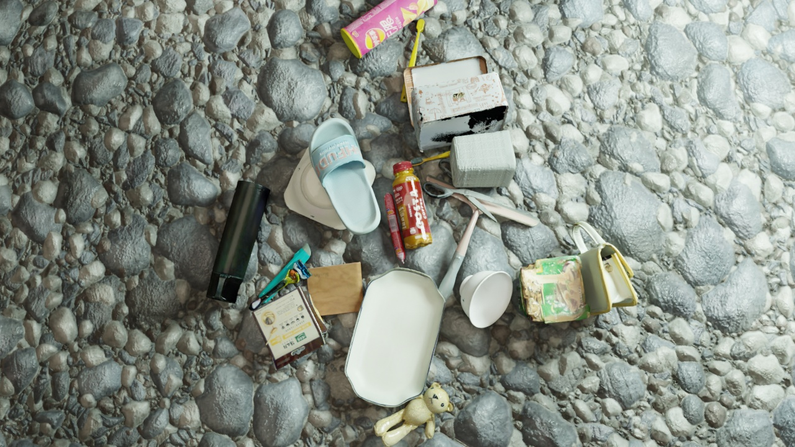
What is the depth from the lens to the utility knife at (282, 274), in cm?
116.4
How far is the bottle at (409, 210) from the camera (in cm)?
115.3
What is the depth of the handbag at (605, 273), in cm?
106.3
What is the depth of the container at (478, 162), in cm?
113.4
